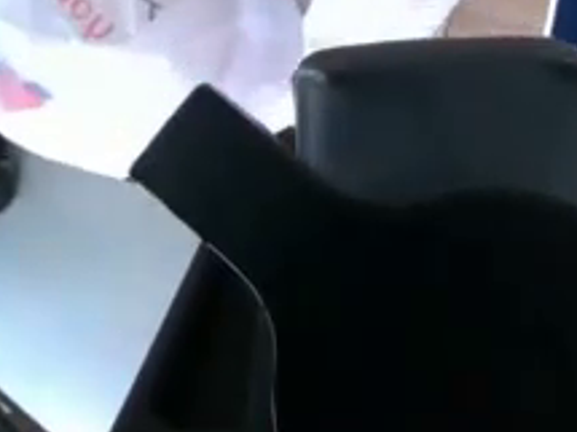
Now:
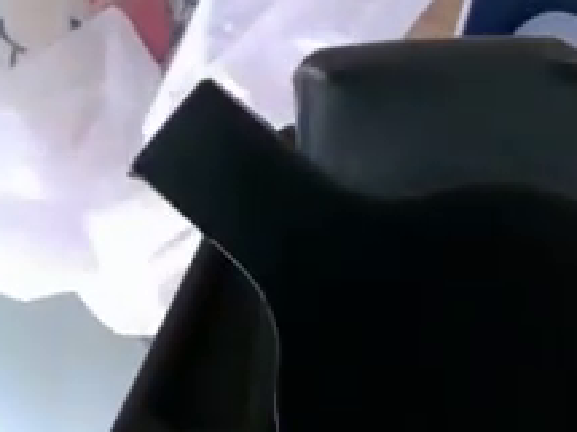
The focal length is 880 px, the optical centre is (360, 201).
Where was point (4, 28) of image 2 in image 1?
out of view
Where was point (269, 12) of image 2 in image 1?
out of view
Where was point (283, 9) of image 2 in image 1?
out of view
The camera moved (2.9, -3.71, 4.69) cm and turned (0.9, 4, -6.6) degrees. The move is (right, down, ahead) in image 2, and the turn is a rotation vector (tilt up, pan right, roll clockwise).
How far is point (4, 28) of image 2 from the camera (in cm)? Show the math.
In image 1: out of view, so can't triangulate
Depth ≈ 37.9 cm
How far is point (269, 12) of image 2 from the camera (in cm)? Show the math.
In image 1: out of view, so can't triangulate
Depth ≈ 23.7 cm
